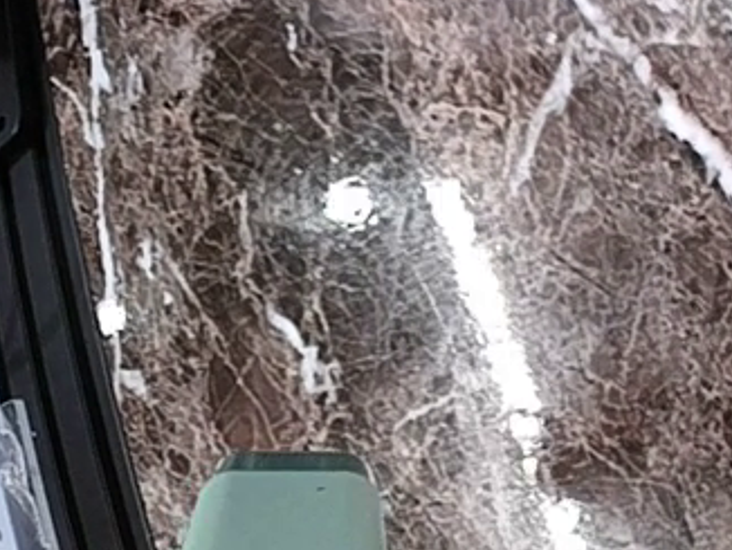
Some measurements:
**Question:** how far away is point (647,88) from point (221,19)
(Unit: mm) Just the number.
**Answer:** 133

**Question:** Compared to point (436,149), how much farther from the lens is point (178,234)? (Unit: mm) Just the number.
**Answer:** 50

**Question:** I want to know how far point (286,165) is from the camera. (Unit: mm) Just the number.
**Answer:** 210

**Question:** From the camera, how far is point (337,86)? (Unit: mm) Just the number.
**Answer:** 200

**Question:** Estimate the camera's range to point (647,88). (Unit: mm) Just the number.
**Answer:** 154

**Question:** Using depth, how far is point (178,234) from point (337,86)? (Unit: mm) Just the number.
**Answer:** 72

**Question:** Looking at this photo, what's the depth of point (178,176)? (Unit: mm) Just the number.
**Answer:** 234

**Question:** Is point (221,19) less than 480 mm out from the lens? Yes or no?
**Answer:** yes

